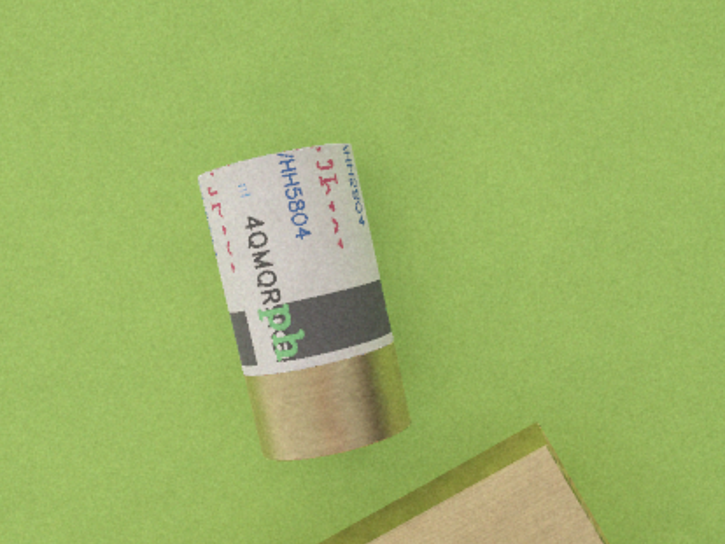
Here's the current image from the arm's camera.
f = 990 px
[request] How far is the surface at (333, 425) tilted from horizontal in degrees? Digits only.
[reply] 9
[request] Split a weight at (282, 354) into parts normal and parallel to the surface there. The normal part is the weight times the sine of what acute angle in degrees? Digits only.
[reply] 74
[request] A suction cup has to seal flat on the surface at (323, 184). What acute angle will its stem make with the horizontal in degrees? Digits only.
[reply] 50
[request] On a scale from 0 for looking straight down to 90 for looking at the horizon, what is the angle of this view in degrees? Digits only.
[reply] 6
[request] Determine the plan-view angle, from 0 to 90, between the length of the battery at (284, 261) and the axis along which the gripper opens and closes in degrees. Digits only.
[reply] 78
